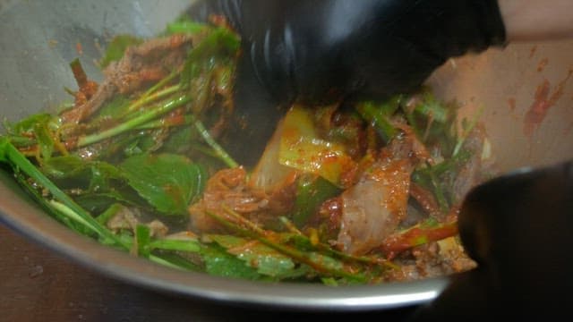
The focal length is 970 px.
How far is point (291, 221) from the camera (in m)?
0.537
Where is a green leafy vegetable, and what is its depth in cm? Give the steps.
Position in the image: (165, 181)
Edge pixels: (120, 165), (200, 192)
Size in pixels = √((200 − 120)² + (192 − 165)²) = 84 px
Real size ≈ 4.7 cm
Distance = focal length × real size ÷ size in pixels = 970 × 4.7 ÷ 84 = 54.3 cm
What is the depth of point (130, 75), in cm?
59.7
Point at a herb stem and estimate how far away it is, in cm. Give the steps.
Position in the image: (133, 122)
Edge pixels: (77, 146), (190, 97)
Size in pixels = √((190 − 77)² + (146 − 97)²) = 123 px
Real size ≈ 7.3 cm
Distance = focal length × real size ÷ size in pixels = 970 × 7.3 ÷ 123 = 57.6 cm
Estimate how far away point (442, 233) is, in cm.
52.4
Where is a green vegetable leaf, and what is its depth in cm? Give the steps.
Position in the image: (257, 256)
Edge pixels: (208, 235), (299, 273)
Size in pixels = √((299 − 208)² + (273 − 235)²) = 99 px
Real size ≈ 5.0 cm
Distance = focal length × real size ÷ size in pixels = 970 × 5.0 ÷ 99 = 49.0 cm
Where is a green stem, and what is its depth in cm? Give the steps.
Position in the image: (285, 249)
Edge pixels: (206, 212), (360, 280)
Size in pixels = √((360 − 206)² + (280 − 212)²) = 168 px
Real size ≈ 8.6 cm
Distance = focal length × real size ÷ size in pixels = 970 × 8.6 ÷ 168 = 49.7 cm
